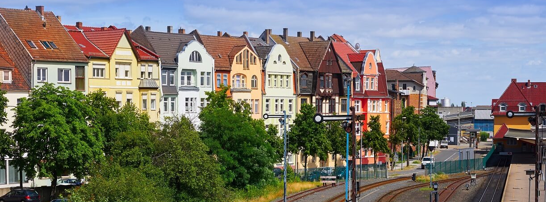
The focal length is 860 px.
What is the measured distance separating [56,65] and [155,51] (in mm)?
11125

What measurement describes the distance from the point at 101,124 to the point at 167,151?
10898 mm

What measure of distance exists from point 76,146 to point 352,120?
2790 centimetres

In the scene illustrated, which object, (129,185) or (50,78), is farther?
(50,78)

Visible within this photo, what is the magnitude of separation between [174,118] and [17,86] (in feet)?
42.4

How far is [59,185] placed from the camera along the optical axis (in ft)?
197

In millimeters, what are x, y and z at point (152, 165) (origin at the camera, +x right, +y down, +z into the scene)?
(-6755, 3621, 47738)

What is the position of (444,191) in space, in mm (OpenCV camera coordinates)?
(13865, 7367, 70669)

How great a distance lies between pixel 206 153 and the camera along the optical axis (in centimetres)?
5392

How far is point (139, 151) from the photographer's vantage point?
4862cm

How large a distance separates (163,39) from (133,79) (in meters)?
7.64

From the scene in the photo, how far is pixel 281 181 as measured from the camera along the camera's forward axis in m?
69.4

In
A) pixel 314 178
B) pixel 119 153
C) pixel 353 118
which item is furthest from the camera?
pixel 314 178

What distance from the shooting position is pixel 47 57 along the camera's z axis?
66421 mm

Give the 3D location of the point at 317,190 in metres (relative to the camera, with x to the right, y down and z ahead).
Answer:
(3.57, 7.17, 69.40)

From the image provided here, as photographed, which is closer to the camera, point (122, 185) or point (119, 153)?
point (122, 185)

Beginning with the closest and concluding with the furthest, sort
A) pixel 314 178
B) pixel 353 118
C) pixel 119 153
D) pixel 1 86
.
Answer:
pixel 353 118, pixel 119 153, pixel 1 86, pixel 314 178

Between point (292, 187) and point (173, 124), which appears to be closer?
point (173, 124)

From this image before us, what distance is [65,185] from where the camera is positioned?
198 ft

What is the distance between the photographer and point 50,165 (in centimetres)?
5517

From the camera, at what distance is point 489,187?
74550 mm

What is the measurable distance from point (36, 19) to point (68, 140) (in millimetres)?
19687

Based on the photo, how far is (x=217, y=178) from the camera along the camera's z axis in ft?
164
